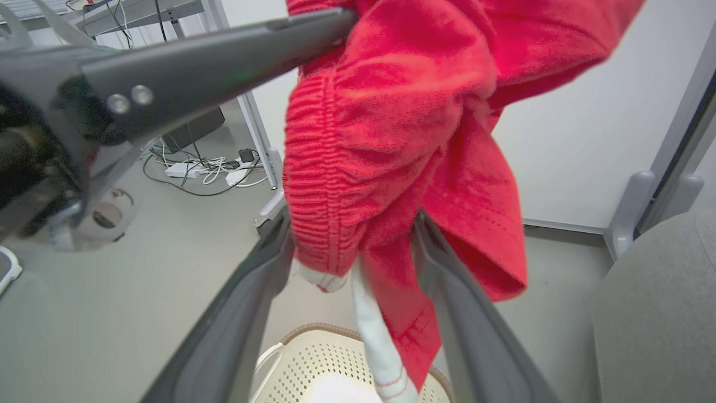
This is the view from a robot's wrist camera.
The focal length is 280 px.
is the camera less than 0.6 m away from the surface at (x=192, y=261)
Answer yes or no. no
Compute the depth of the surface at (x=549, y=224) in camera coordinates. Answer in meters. It's roughly 0.66 m from the lens.
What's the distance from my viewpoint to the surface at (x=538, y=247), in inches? Approximately 27 in.
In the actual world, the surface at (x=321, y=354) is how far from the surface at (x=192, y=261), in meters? About 0.60 m apart.
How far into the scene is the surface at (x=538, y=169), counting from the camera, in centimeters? Around 60 cm.
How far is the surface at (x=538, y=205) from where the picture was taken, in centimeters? About 65 cm.
